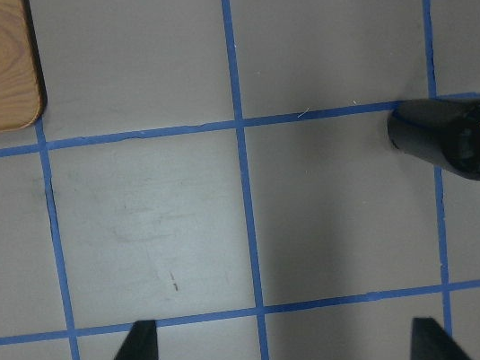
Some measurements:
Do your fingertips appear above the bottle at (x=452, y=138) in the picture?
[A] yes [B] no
B
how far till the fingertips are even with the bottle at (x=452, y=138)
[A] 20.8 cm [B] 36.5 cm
A
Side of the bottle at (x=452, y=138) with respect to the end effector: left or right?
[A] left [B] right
B
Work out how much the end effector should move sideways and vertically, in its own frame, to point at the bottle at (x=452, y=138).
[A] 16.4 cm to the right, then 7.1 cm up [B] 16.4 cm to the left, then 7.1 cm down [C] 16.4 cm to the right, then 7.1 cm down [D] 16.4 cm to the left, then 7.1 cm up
A
